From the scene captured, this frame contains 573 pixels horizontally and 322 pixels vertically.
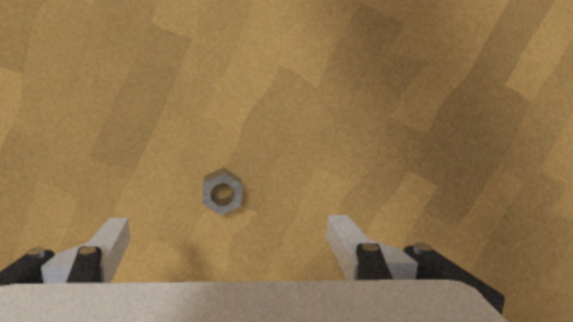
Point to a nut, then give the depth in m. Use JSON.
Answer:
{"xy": [225, 201], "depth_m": 0.204}

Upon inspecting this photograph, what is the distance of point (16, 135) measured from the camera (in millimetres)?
178

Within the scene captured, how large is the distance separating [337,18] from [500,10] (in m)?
0.078

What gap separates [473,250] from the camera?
0.248 meters

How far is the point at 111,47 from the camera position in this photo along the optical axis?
0.176m

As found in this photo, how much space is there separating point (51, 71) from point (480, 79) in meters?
0.209

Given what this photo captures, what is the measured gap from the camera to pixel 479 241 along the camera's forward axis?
24.7 centimetres

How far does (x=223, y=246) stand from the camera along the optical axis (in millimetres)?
218

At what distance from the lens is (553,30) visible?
0.217 metres

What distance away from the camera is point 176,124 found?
0.633ft

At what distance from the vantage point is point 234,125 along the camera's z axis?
0.653ft

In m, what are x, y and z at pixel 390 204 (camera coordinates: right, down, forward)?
(0.054, 0.023, 0.229)

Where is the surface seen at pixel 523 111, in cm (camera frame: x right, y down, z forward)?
(11.8, -2.5, 22.7)
